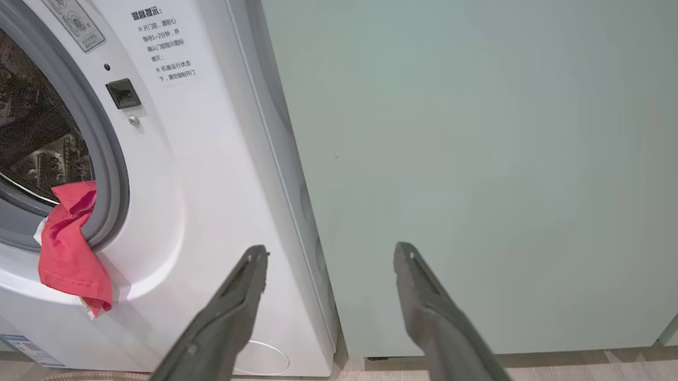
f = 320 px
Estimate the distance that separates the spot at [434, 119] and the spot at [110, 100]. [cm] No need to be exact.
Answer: About 27 centimeters
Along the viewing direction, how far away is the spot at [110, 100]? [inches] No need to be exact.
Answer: About 10 inches
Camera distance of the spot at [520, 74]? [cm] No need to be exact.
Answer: About 22 centimeters
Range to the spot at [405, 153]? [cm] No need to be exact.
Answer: About 26 centimeters
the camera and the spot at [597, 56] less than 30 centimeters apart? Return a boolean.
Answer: True
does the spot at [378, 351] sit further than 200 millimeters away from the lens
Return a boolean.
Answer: True
